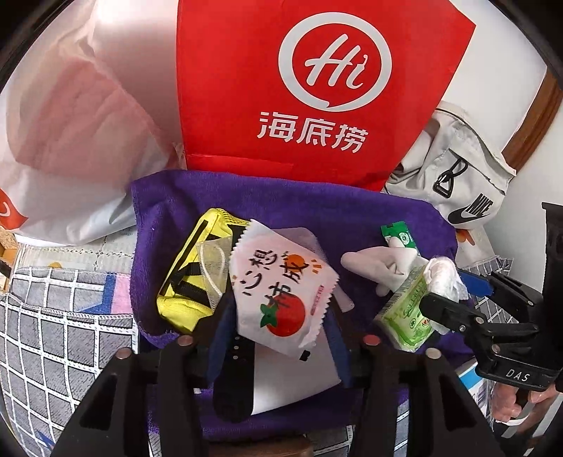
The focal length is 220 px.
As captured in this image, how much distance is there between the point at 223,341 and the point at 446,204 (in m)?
0.32

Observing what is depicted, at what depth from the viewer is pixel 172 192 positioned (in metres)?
0.17

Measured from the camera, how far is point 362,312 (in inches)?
7.19

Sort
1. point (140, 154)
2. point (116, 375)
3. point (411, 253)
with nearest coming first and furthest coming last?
1. point (116, 375)
2. point (140, 154)
3. point (411, 253)

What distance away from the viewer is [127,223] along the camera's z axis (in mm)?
162

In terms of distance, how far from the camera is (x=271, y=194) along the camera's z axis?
0.20 metres

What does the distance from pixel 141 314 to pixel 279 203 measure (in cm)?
15.4

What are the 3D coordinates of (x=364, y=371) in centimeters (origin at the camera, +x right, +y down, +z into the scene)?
(3.1, 4.6, 6.4)

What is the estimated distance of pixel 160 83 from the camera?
16.9 centimetres

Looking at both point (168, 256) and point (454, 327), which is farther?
point (168, 256)

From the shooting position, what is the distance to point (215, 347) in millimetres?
76

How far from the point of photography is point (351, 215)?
9.08 inches

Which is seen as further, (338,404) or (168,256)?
(168,256)

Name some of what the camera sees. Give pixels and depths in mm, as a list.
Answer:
- tomato-print sachet [282, 295]: 106 mm
- yellow pouch [183, 278]: 146 mm
- purple towel [169, 207]: 165 mm

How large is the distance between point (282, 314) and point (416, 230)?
23.4 centimetres

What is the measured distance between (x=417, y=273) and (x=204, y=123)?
22.3 centimetres

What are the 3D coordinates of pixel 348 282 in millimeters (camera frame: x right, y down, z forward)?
(66, 36, 196)

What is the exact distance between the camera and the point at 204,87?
0.393 feet
